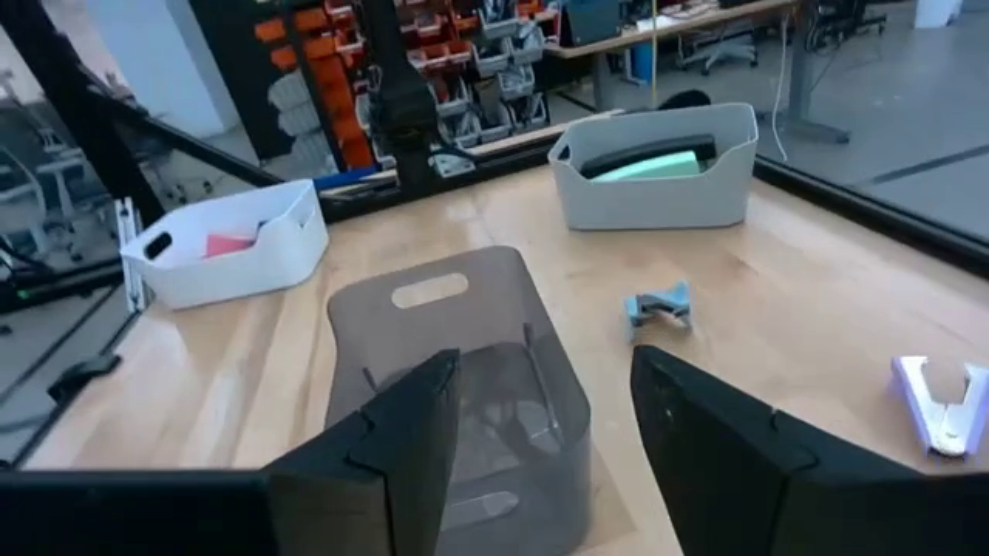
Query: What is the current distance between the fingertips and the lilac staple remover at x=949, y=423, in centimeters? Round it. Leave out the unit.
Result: 26
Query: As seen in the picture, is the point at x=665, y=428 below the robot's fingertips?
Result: yes
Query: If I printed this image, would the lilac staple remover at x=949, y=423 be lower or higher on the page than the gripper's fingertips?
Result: lower
